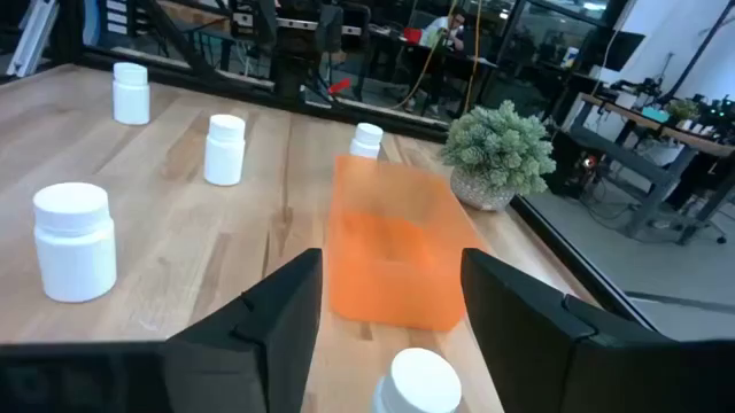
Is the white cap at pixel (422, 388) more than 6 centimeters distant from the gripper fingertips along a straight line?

yes

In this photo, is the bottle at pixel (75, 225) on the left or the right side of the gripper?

left

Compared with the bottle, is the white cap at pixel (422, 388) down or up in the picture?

down

